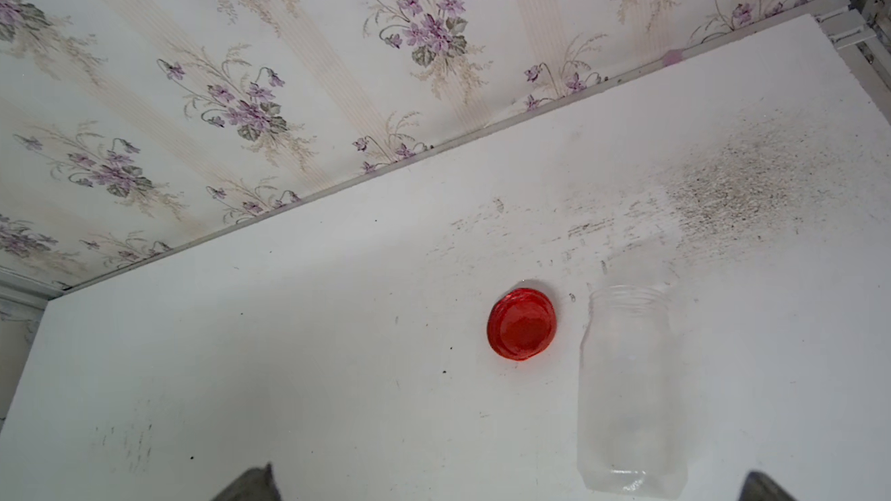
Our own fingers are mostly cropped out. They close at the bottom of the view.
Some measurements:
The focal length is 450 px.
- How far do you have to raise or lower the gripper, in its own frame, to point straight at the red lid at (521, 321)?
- down by 16.7 cm
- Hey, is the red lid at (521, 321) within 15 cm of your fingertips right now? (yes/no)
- no
